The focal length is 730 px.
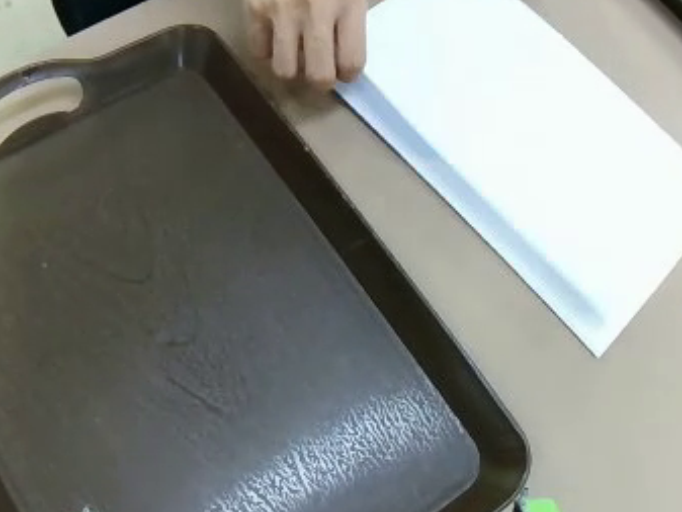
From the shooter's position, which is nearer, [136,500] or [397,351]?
[136,500]

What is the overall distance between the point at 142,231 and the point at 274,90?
14.9 cm

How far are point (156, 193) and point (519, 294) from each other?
254 millimetres

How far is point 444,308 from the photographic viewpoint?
18.75 inches

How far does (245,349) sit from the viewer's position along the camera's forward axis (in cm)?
43.6

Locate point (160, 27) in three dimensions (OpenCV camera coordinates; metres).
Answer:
(-0.136, -0.179, 0.534)

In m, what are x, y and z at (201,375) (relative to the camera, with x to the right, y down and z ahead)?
(-0.083, 0.071, 0.424)

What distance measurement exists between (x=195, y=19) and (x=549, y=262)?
0.323 metres

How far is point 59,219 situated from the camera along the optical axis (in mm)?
450

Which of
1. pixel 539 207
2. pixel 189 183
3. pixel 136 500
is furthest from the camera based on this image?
pixel 539 207

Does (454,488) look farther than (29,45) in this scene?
No

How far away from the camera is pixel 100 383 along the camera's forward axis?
0.411 metres

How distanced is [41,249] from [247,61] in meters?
0.209

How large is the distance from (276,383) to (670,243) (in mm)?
331

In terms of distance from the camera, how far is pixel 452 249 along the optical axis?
0.496m

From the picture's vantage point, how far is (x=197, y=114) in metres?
0.501

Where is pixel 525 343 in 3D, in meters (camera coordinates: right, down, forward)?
(0.124, 0.057, 0.478)

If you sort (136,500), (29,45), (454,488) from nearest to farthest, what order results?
(136,500) → (454,488) → (29,45)

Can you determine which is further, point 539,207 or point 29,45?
point 29,45

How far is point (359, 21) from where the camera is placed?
1.612ft

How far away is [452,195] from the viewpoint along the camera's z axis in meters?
0.514

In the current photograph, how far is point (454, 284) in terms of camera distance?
0.485 m

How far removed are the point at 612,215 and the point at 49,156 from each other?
41.4 cm
